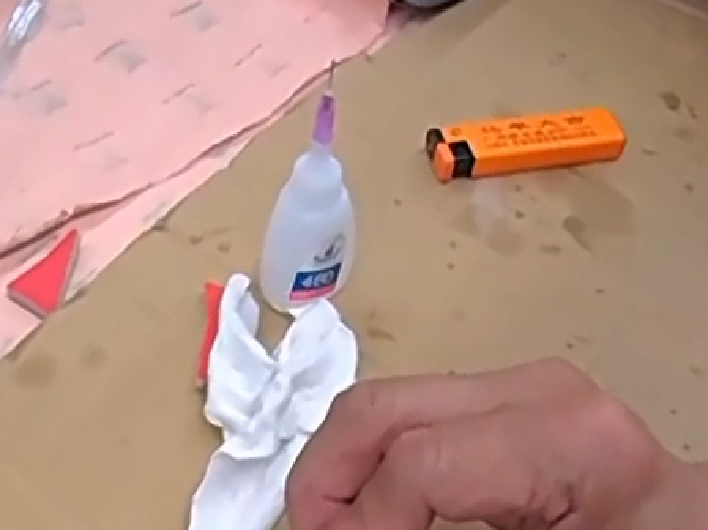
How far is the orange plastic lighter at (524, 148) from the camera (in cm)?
43.3
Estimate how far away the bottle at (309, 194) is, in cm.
35.3
